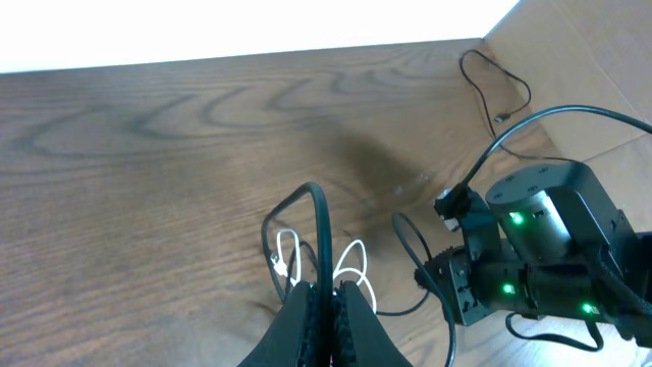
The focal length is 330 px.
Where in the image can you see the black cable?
(323, 224)

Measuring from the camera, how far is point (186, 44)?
18.80 inches

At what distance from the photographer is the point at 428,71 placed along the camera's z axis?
2.439 ft

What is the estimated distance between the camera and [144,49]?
0.45 metres

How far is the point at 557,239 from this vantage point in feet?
0.77

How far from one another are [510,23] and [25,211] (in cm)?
103.6

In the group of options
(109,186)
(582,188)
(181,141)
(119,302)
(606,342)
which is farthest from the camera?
(606,342)

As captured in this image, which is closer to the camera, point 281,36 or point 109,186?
point 109,186

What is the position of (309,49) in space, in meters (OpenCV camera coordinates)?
(-0.036, -0.252, 0.620)

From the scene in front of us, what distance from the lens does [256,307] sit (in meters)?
0.40

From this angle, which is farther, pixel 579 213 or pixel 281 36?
pixel 281 36

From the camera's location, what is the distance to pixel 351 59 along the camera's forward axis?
656 millimetres

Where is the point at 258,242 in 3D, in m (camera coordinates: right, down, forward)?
(-0.092, 0.076, 0.433)

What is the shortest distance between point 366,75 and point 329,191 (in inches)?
10.85

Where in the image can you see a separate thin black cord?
[502,117]

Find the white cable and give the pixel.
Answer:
(365, 257)

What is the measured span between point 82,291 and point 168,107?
251 millimetres

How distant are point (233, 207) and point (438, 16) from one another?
612 mm

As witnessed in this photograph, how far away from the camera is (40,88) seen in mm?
403

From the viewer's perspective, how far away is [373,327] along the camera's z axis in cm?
6.8
